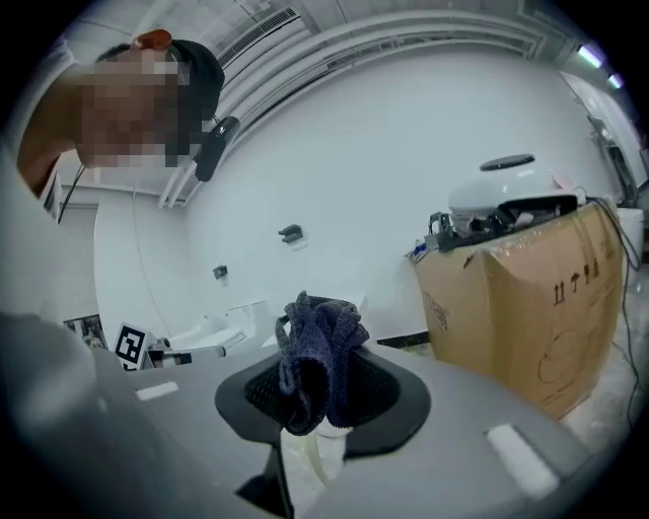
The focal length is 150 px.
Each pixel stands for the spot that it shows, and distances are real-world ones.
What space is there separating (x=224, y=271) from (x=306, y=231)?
1.198 meters

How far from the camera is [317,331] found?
8.5cm

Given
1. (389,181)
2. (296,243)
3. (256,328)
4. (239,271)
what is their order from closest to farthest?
1. (389,181)
2. (256,328)
3. (296,243)
4. (239,271)

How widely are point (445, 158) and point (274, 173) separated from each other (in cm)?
144.7

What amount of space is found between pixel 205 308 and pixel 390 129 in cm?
308.5

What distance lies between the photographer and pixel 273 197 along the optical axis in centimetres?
134.2

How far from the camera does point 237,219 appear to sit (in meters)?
1.546

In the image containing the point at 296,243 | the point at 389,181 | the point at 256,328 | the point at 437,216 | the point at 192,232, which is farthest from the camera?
the point at 192,232

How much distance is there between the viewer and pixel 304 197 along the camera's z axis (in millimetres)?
1218

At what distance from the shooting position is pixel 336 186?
1.110 m

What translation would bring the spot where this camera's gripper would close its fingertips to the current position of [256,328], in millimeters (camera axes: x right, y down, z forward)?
(-516, 466, 959)

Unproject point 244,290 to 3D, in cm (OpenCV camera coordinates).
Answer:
(-86.6, 31.7, 155.1)

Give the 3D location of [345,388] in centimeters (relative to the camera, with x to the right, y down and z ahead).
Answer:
(1.3, 8.1, 8.1)

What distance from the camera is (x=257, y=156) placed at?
141.8cm

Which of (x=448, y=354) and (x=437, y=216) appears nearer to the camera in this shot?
(x=448, y=354)

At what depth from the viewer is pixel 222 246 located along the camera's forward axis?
1.673 metres

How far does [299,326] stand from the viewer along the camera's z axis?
8.5 centimetres

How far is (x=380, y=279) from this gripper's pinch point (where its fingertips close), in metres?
1.008

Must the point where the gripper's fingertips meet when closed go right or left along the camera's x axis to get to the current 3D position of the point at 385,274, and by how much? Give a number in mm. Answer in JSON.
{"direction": "right", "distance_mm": 433}

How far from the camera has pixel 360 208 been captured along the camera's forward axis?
1.051 meters

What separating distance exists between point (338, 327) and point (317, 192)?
1.238 metres

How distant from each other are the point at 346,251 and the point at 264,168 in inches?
47.68

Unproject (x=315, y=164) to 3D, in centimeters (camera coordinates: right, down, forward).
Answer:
(-7.0, -81.7, 116.4)

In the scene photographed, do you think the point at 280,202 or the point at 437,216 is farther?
the point at 280,202

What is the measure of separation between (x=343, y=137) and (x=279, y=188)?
715mm

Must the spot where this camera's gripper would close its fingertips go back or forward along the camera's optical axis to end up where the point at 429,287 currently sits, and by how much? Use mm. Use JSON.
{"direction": "forward", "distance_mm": 495}
